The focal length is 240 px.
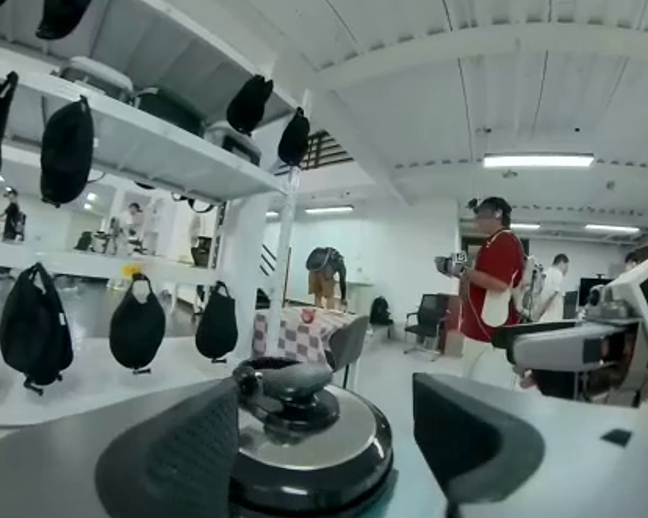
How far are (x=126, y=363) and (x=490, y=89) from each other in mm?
3034

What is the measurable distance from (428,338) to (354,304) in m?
1.525

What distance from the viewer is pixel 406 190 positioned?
4248 millimetres

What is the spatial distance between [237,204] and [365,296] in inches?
141.66

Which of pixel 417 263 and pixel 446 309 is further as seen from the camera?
pixel 417 263

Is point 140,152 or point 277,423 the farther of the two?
point 140,152

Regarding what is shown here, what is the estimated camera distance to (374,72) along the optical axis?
5.360 feet

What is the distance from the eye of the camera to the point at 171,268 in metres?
0.640

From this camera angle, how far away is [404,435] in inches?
57.00

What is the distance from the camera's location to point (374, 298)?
4.491 m

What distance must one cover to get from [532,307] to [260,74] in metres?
1.848

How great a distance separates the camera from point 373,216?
4.747 m

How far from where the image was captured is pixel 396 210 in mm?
4556

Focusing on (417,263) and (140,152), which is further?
(417,263)

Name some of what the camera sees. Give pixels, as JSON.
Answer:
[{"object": "cooker", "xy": [310, 492]}]

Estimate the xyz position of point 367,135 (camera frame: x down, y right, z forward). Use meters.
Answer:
(-1.617, 0.555, 2.849)

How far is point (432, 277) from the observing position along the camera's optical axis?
4.083 meters

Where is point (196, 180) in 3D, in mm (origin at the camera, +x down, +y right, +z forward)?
(-375, -613, 1031)
